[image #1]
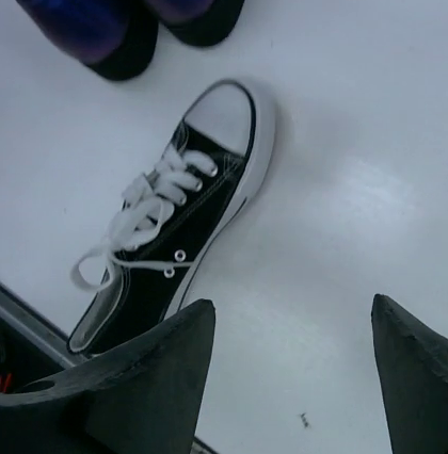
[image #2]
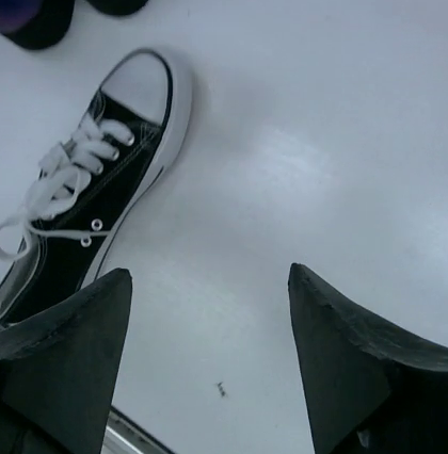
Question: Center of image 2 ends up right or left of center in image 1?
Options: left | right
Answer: right

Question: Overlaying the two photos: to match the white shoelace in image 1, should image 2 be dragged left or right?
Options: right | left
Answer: right

